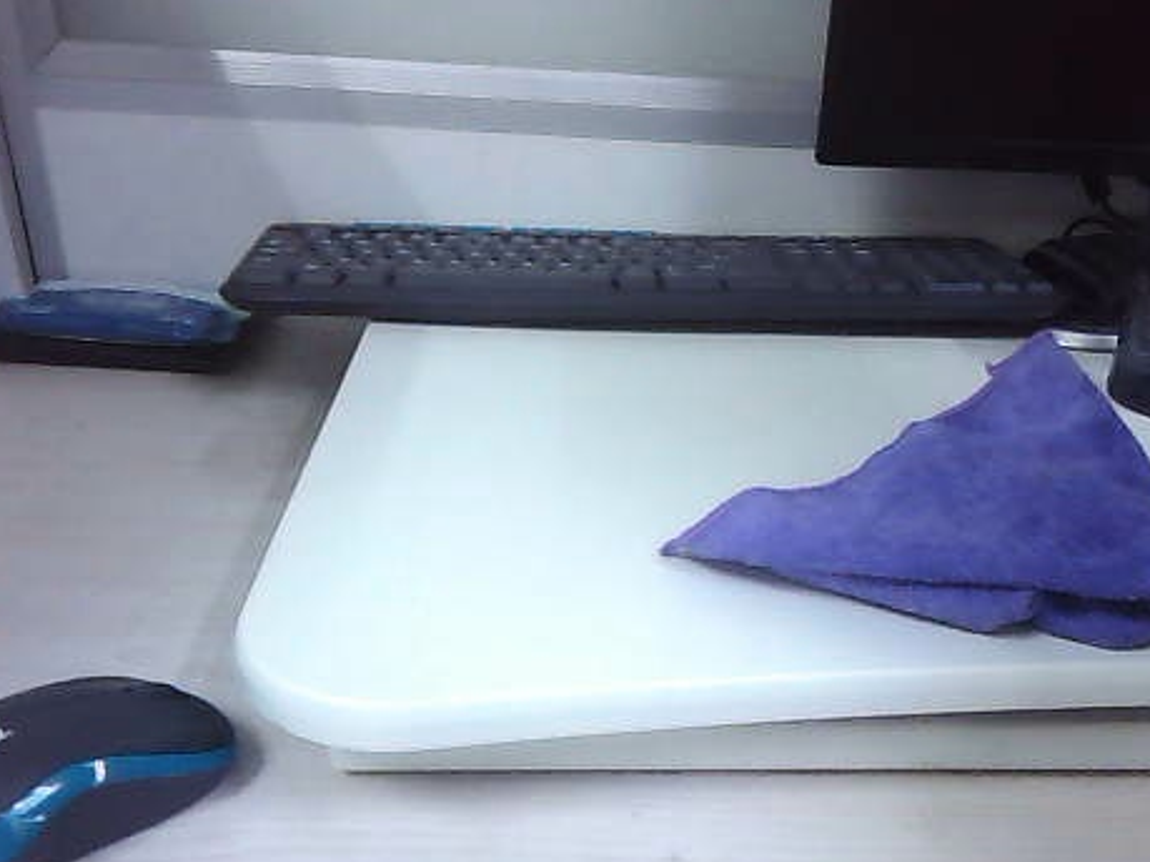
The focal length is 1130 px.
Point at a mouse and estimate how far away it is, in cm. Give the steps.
Location: (38, 780)
Endpoints: (15, 694), (90, 853)
Span in the image = √((90 − 15)² + (853 − 694)²) = 176 px
True span ≈ 5.0 cm
Depth = focal length × true span ÷ span in the image = 1130 × 5.0 ÷ 176 = 32.1 cm
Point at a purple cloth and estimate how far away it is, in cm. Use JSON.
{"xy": [978, 509], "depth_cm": 37.0}
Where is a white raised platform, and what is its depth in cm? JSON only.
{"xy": [504, 647], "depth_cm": 33.9}
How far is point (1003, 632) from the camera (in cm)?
36.2
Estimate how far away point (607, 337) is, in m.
0.585
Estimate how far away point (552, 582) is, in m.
0.372
